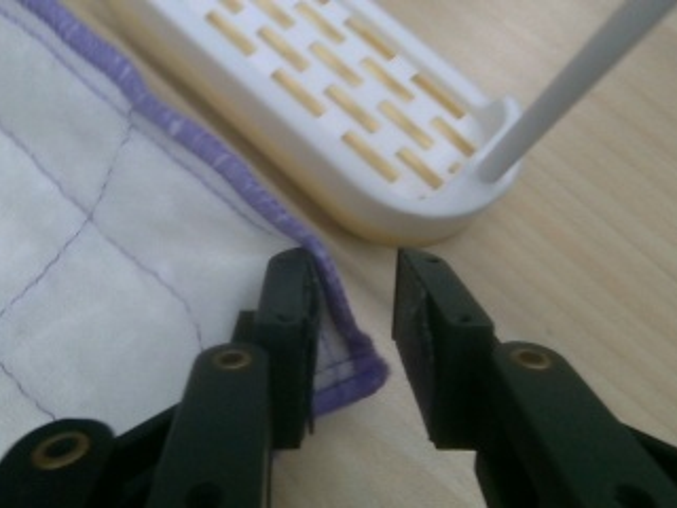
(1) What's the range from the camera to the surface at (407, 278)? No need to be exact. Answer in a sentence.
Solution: I'd say 4 in.
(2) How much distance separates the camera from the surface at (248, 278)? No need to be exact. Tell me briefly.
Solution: 4 in from the camera.
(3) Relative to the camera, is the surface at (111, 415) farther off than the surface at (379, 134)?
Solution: Nope.
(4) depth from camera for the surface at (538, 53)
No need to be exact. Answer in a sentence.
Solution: That's 8 in.
